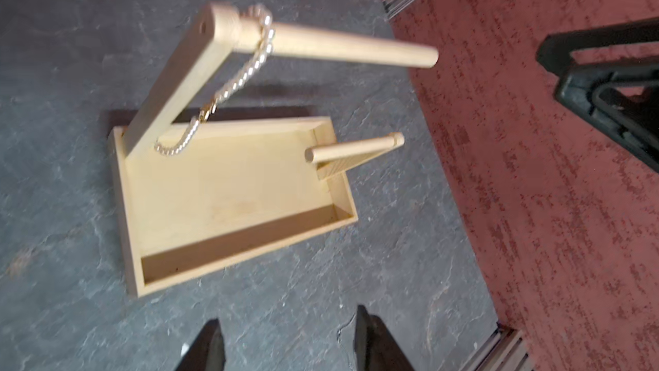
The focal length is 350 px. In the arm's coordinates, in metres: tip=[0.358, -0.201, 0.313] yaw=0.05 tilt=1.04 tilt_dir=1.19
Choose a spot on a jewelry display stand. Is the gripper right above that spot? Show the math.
Jewelry display stand: at (253, 190)
Where the gripper would land: (103, 317)
Error right in the picture ≈ 0.149 m
Error up in the picture ≈ 0.138 m
Picture right, in the arm's axes = (cos(yaw), sin(yaw)) = (cos(0.05), sin(0.05)) = (0.999, 0.050)
Picture up, in the arm's axes = (-sin(yaw), cos(yaw)) = (-0.050, 0.999)
Move = error right × picture right + error up × picture up = 0.149 × (0.999, 0.050) + 0.138 × (-0.050, 0.999) = (0.142, 0.145) m
Target = tip + move = (0.358, -0.201) + (0.142, 0.145) = (0.500, -0.056) m
Distance to move = √(0.142² + 0.145²) = 0.203 m
Lined up (within 0.02 m)? 0.203 ≥ 0.02, so no
